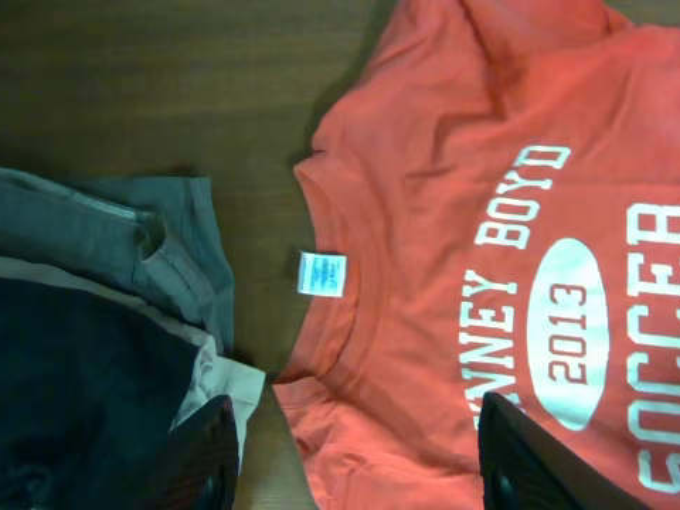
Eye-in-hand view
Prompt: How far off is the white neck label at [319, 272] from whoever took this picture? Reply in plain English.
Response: The white neck label at [319, 272] sits 38.0cm from the camera.

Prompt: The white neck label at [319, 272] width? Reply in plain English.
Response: To grasp the white neck label at [319, 272], the gripper must open about 3.9cm.

